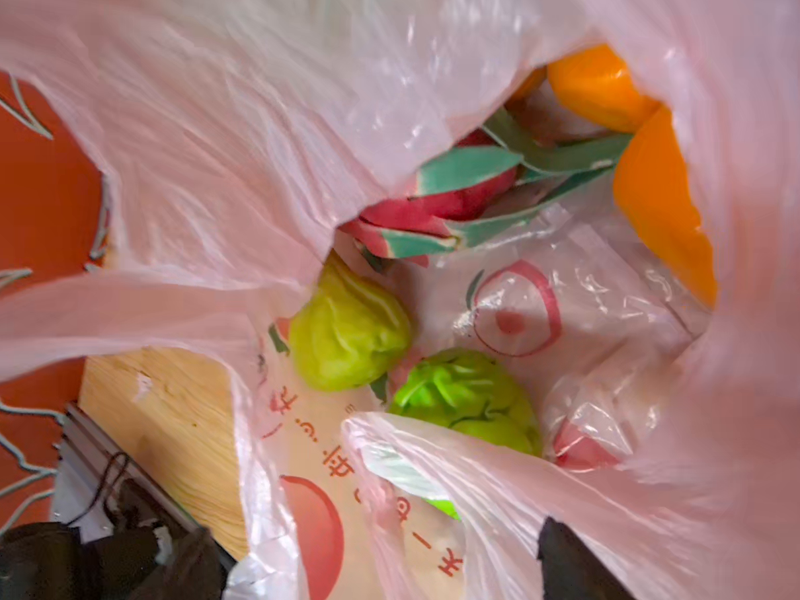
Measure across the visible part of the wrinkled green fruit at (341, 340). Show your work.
Actual size ≈ 6.5 cm
Edge pixels: (309, 385), (380, 286)
Size in pixels = √((380 − 309)² + (385 − 286)²) = 122 px
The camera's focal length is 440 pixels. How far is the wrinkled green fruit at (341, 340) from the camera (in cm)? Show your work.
Depth = focal length × actual size / size in pixels = 440 × 6.5 / 122 = 23.4 cm
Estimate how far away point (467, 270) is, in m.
0.251
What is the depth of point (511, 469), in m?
0.144
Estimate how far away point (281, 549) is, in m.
0.178
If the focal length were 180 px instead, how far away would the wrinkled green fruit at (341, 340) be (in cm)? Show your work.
Depth = focal length × actual size / size in pixels = 180 × 6.5 / 122 = 9.6 cm
